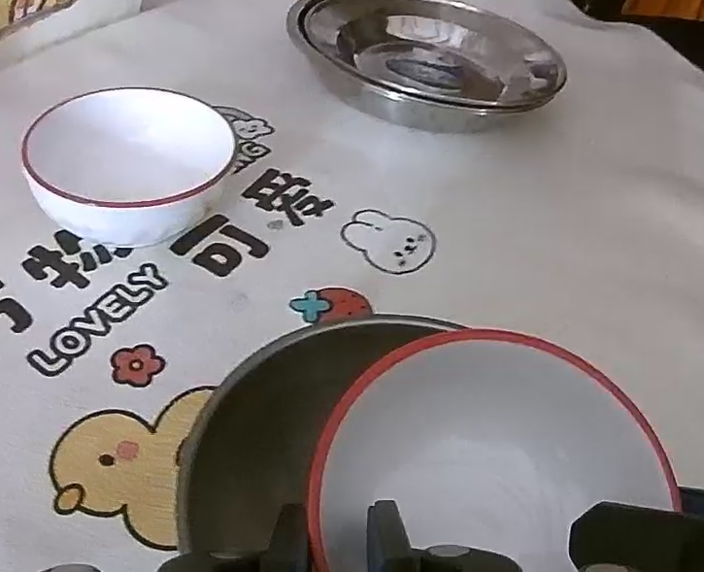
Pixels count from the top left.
How far is the steel bowl near [265, 418] from where the picture was taken (meters)? Number only. Answer: 0.179
Using depth, how far is point [134, 492] from the steel bowl near [265, 418] (meters)? Number only. Answer: 0.063
Report the depth value at the printed white cloth near [622, 262]. (Unit: meters) Number only. Answer: 0.343
Does the camera see point [434, 77] at a greater distance than point [134, 492]? Answer: Yes
Find the depth of point [538, 551]. (Unit: meters) Number only. Answer: 0.165
Less than 0.4 meters between the lens and point [221, 365]? Answer: Yes
Determine whether point [316, 37] or point [382, 256] is closer to the camera. Answer: point [382, 256]
